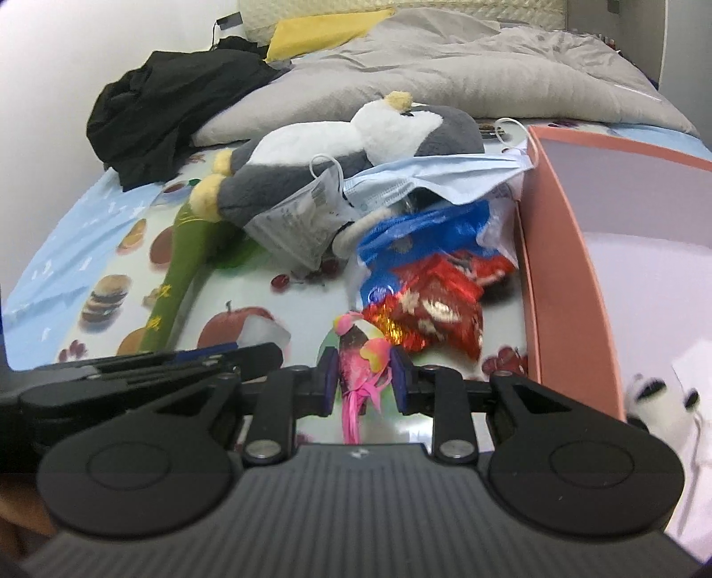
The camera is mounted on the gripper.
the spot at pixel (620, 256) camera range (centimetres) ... 27.2
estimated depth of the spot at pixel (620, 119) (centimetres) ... 45.8
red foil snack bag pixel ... (426, 311)
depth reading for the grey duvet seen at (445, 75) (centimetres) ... 48.3
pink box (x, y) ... (565, 266)
